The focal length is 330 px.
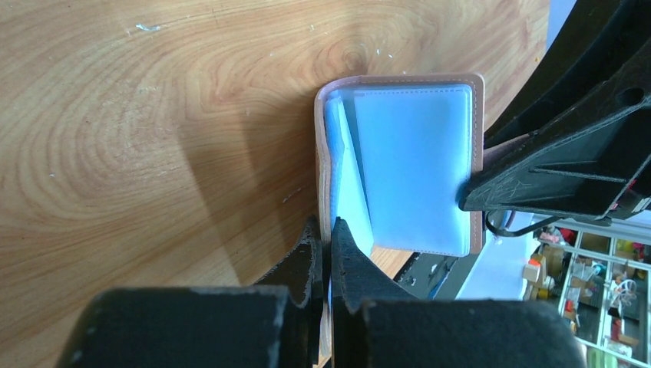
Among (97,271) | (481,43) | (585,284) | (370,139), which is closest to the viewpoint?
(97,271)

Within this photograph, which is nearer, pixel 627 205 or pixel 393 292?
pixel 393 292

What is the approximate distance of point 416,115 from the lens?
0.14 m

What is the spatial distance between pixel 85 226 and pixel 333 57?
0.13 meters

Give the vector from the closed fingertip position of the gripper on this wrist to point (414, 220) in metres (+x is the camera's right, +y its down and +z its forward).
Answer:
(0.045, 0.000, 0.024)

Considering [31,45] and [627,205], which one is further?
[627,205]

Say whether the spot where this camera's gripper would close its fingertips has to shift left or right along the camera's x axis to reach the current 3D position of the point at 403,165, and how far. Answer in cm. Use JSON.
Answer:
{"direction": "right", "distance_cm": 3.6}

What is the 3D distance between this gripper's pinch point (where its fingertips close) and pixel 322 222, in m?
0.03

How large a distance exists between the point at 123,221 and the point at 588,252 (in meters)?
5.72

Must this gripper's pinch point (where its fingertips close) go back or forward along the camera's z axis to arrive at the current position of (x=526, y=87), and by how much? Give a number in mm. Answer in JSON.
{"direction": "forward", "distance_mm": 20}

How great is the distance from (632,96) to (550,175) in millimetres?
44

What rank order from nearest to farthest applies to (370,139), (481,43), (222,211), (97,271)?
(97,271) → (222,211) → (370,139) → (481,43)

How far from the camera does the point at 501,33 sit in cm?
37.0

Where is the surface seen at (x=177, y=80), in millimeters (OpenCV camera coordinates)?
(-52, -36, 110)

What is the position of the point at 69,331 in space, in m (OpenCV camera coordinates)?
(-0.079, 0.043, 0.098)

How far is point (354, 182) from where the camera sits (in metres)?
0.17

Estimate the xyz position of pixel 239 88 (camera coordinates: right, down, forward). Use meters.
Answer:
(-0.036, -0.038, 0.129)

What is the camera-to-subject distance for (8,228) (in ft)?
0.28

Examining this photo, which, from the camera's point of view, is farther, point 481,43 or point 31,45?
point 481,43

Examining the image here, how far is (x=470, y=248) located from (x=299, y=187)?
0.10 m

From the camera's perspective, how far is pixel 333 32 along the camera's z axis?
16.3 centimetres

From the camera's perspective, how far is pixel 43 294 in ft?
0.30

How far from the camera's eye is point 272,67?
139 millimetres

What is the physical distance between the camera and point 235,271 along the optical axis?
0.466 ft

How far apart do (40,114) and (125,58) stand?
27 millimetres

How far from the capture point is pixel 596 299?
4064 millimetres
